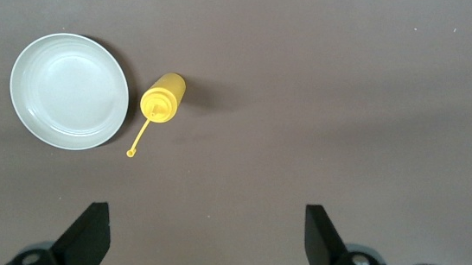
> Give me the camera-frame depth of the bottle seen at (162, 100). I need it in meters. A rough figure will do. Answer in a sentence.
Looking through the camera, the bottle seen at (162, 100) is about 0.42 meters away.
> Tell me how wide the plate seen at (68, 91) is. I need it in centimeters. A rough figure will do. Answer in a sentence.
The plate seen at (68, 91) has a width of 20 centimeters.
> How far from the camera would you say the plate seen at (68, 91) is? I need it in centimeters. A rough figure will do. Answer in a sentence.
The estimated depth of the plate seen at (68, 91) from the camera is 57 centimeters.
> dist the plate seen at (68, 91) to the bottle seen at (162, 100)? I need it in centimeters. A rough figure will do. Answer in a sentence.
Taking depth into account, the plate seen at (68, 91) and the bottle seen at (162, 100) are 24 centimeters apart.
